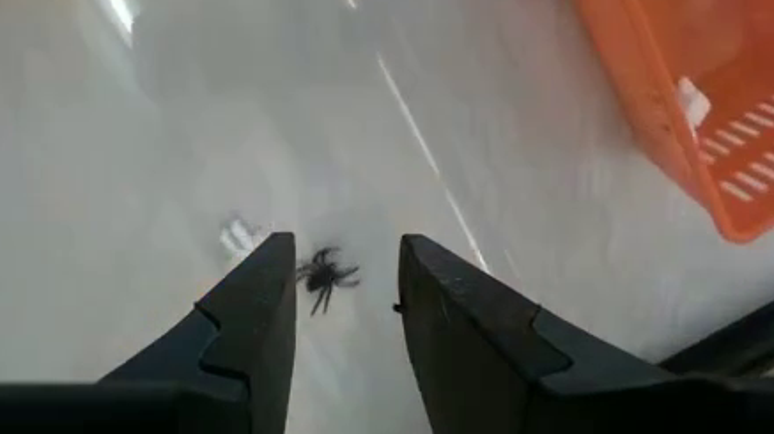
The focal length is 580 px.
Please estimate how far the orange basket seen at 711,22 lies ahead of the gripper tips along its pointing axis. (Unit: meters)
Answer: The orange basket seen at 711,22 is 0.154 m ahead.
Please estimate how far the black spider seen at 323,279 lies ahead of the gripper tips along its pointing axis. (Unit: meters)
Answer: The black spider seen at 323,279 is 0.135 m ahead.
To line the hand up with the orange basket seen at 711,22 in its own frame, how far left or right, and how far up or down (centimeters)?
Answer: It's 16.1 cm right and 2.9 cm up.
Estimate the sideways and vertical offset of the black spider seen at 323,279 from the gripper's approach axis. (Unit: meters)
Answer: Move the gripper 0.004 m left and 0.085 m down.
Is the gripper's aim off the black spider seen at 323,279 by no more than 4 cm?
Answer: No
